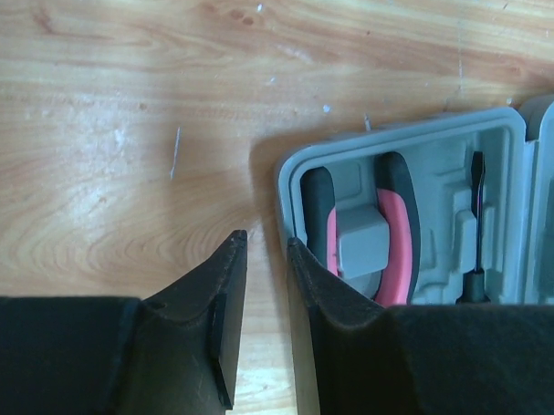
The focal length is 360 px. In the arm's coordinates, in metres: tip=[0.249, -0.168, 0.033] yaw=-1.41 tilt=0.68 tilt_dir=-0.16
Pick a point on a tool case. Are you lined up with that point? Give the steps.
Tool case: at (437, 146)
Going straight down, the gripper lands at: (254, 226)
Offset right in the image: about 0.090 m
Offset up in the image: about 0.039 m
Image right, in the arm's axes = (cos(yaw), sin(yaw)) = (cos(-1.41), sin(-1.41)) = (0.160, -0.987)
Image up, in the arm's axes = (-sin(yaw), cos(yaw)) = (0.987, 0.160)
Move = offset right * image right + offset up * image up = 0.090 * (0.160, -0.987) + 0.039 * (0.987, 0.160) = (0.053, -0.083) m
Goal = tip + move = (0.249, -0.168) + (0.053, -0.083) = (0.302, -0.251) m
Distance to move = sqrt(0.053^2 + (-0.083)^2) = 0.098 m
Lined up (within 0.02 m)? 0.098 >= 0.02, so no
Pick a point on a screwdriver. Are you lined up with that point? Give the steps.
Screwdriver: at (474, 280)
Going straight down, the gripper lands at: (254, 226)
Offset right in the image: about 0.120 m
Offset up in the image: about -0.034 m
Image right, in the arm's axes = (cos(yaw), sin(yaw)) = (cos(-1.41), sin(-1.41)) = (0.160, -0.987)
Image up, in the arm's axes = (-sin(yaw), cos(yaw)) = (0.987, 0.160)
Move = offset right * image right + offset up * image up = 0.120 * (0.160, -0.987) + (-0.034) * (0.987, 0.160) = (-0.014, -0.124) m
Goal = tip + move = (0.249, -0.168) + (-0.014, -0.124) = (0.235, -0.292) m
Distance to move = sqrt((-0.014)^2 + (-0.124)^2) = 0.125 m
Lined up (within 0.02 m)? 0.125 >= 0.02, so no
